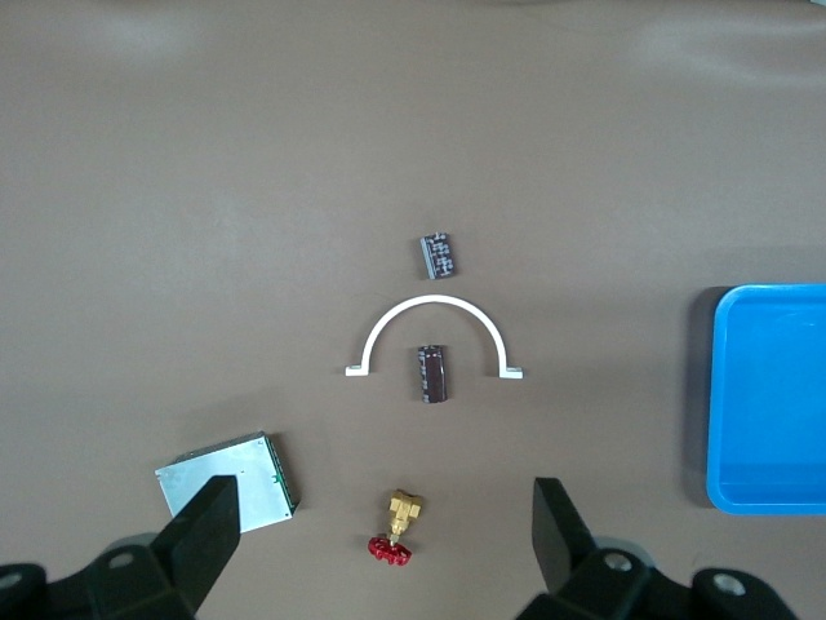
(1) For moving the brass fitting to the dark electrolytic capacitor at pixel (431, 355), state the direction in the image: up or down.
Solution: up
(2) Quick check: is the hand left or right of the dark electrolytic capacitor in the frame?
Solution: left
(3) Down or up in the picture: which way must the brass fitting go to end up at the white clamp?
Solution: up
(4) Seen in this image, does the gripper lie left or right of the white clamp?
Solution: right
